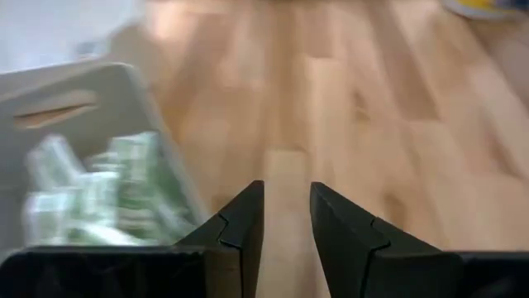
To bring the tool in line with the grey bin at (x=124, y=115), nudge it left.
The range from the camera to the grey bin at (x=124, y=115) is 0.23m.
